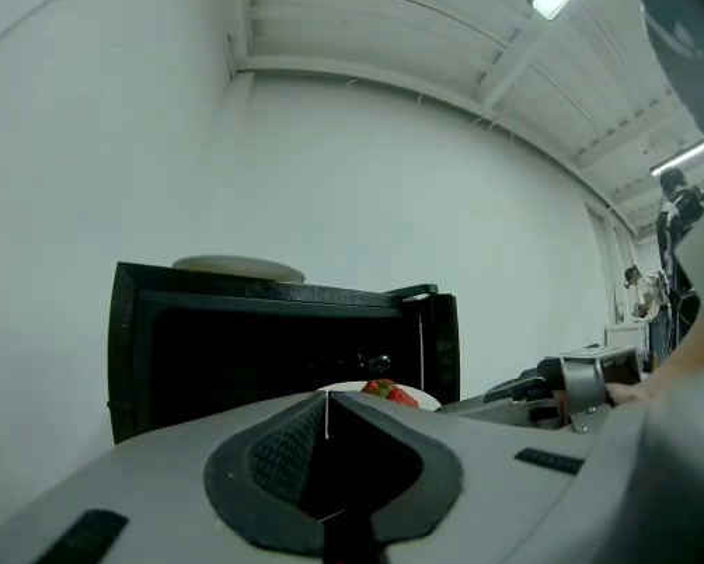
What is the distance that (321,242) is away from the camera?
102.2 centimetres

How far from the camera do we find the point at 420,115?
1421 mm

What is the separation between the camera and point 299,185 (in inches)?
41.10

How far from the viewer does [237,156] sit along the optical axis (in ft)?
3.193

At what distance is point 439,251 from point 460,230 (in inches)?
9.72

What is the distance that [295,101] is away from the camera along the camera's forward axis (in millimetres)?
1158

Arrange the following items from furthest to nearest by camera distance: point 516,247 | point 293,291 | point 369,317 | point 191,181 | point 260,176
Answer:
point 516,247 → point 260,176 → point 191,181 → point 369,317 → point 293,291

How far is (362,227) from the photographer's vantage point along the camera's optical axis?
109.5 cm

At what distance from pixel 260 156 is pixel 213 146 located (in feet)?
0.875

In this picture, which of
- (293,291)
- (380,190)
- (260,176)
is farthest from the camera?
(380,190)

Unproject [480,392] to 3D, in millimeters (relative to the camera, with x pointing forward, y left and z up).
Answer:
(1130, -801, -664)

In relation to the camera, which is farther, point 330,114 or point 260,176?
point 330,114

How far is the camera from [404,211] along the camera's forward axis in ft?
3.887

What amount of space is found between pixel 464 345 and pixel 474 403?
1.164 meters

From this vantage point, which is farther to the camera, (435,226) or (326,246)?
(435,226)

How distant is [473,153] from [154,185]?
2.065 m

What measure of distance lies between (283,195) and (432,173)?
979mm

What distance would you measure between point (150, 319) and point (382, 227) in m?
1.102

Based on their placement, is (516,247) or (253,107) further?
(516,247)

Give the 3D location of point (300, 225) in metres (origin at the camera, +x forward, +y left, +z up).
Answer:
(1.007, 0.249, 0.284)

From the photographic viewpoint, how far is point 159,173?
530mm

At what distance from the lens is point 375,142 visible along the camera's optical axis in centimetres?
123.9

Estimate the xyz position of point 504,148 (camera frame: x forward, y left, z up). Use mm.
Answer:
(1671, -1509, 1293)
